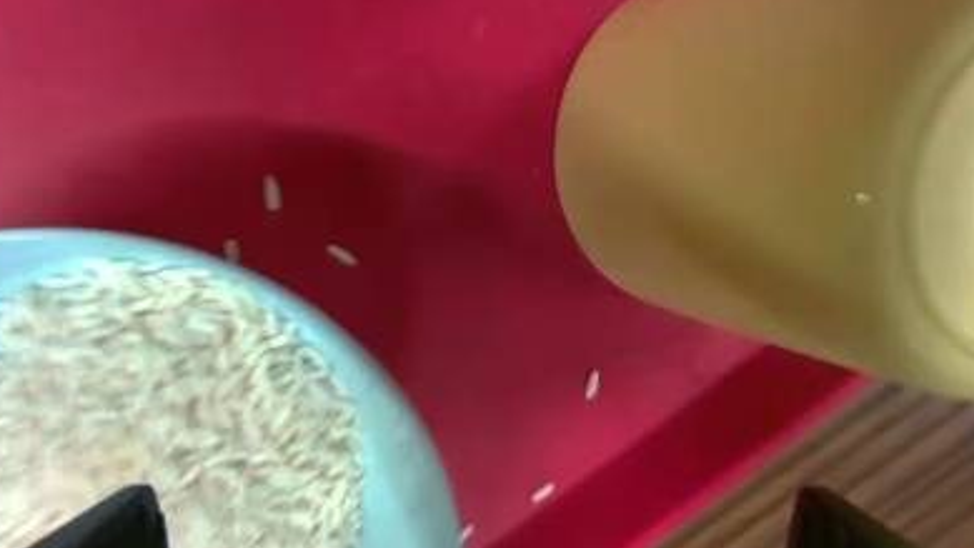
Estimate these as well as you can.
Query: Of two statements, 'the yellow cup is left of the centre' and 'the yellow cup is right of the centre', which is true, the first or the second?
Result: the second
Query: Should someone push the yellow cup rightward, as the camera sees it, to bring it within the gripper's reach?
Result: no
